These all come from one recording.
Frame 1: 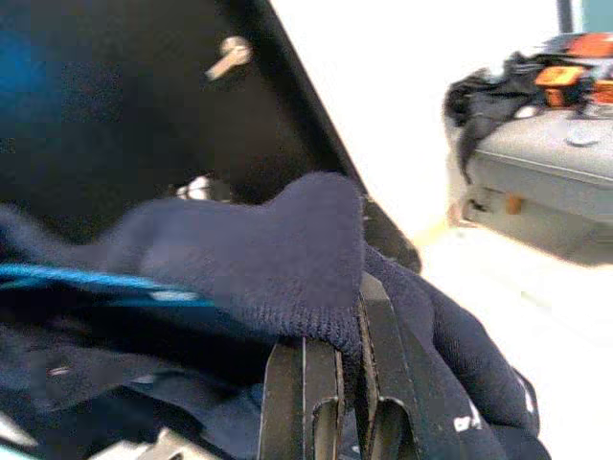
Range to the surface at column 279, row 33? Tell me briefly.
Approximately 0.878 meters.

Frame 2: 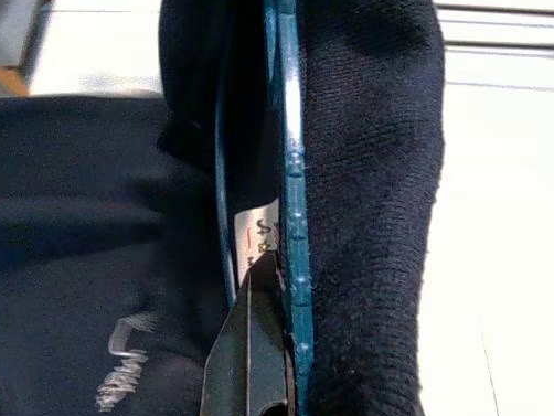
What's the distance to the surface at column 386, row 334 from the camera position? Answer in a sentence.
I'd estimate 0.063 meters.

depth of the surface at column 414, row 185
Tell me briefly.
Estimated at 0.080 meters.

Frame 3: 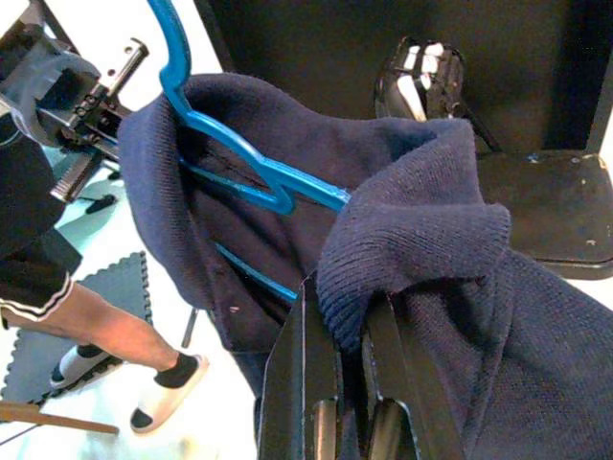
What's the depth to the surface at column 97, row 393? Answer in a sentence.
The camera is 1.228 meters from the surface at column 97, row 393.

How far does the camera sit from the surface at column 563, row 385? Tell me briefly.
0.101 meters.

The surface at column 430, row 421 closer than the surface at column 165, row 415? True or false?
true

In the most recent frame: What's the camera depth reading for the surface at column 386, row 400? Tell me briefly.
Looks like 0.064 meters.

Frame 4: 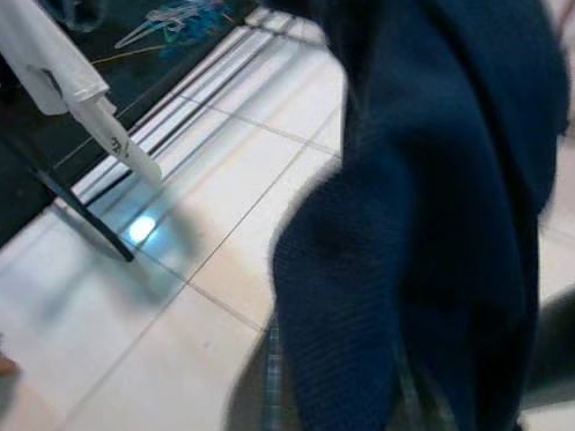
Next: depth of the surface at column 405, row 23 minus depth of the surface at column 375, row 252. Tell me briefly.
Just about 0.024 meters.

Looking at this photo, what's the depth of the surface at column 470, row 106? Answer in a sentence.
Its depth is about 0.076 meters.

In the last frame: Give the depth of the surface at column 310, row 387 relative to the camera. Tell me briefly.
Around 0.060 meters.

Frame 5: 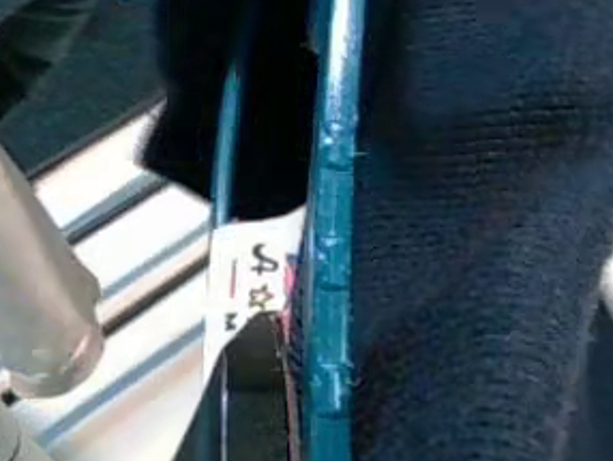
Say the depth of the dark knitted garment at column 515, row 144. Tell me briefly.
Maybe 0.091 meters.

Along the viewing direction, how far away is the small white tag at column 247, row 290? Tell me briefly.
Depth: 0.125 meters.

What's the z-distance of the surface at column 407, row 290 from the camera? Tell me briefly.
0.081 meters or so.

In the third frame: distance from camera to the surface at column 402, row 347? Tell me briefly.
Close to 0.070 meters.

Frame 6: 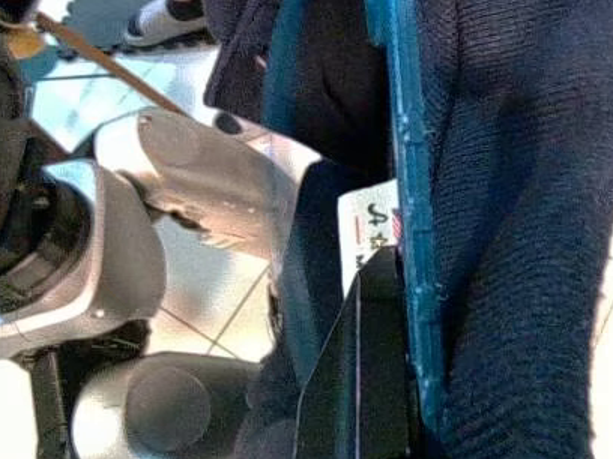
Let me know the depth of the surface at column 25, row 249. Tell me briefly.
0.316 meters, roughly.

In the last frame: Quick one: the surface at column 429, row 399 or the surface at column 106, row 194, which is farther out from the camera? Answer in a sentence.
That's the surface at column 106, row 194.

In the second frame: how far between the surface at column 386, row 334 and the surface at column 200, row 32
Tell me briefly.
About 0.140 meters apart.

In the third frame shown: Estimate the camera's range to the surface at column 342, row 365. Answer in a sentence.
That's 0.073 meters.

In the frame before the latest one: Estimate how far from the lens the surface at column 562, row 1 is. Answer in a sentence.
It's roughly 0.102 meters from the lens.

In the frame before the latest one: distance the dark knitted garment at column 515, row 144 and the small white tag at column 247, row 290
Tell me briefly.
Just about 0.048 meters.

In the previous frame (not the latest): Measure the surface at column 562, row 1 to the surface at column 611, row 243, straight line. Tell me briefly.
0.030 meters

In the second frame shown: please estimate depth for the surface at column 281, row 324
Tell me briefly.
0.075 meters from the camera.

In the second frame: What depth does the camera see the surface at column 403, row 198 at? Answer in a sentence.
The camera is 0.077 meters from the surface at column 403, row 198.

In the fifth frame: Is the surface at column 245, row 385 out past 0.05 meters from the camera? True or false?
true

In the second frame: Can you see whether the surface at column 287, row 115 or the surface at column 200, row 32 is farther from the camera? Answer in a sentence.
That's the surface at column 200, row 32.

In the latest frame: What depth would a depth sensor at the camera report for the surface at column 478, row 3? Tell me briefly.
About 0.103 meters.

